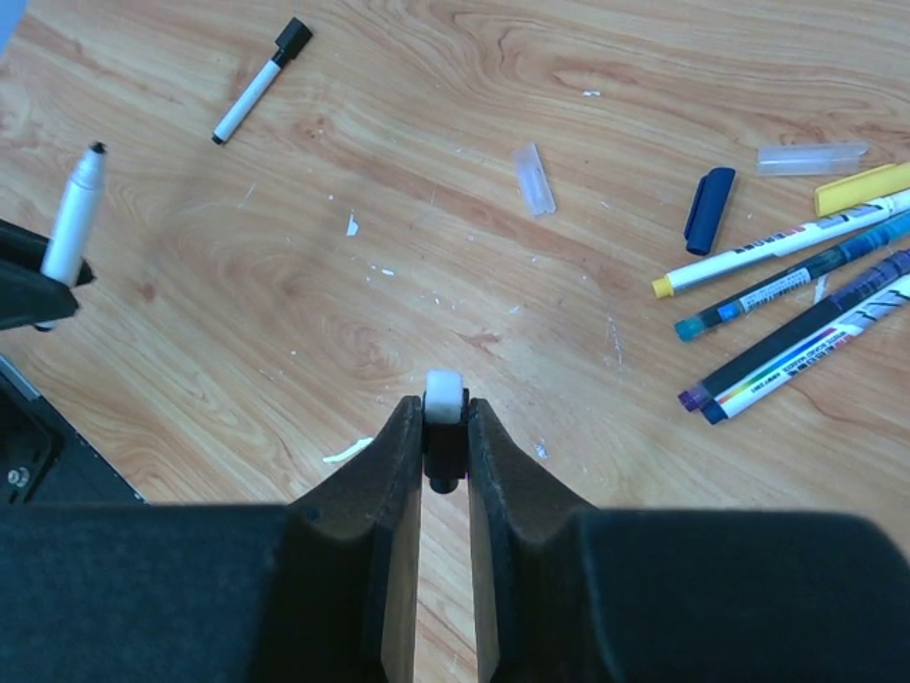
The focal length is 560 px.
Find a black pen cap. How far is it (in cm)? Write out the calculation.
Pixel: (713, 192)
Endpoints: (693, 254), (720, 167)
Size in pixels = √((720 - 693)² + (254 - 167)²) = 91 px
Real size ≈ 4.4 cm
Depth = focal length · real size / size in pixels = 560 · 4.4 / 91 = 27.1 cm
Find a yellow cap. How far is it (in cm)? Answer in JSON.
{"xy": [889, 178], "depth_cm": 23.6}
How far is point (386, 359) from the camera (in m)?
0.320
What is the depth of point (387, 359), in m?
0.319
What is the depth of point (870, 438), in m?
0.228
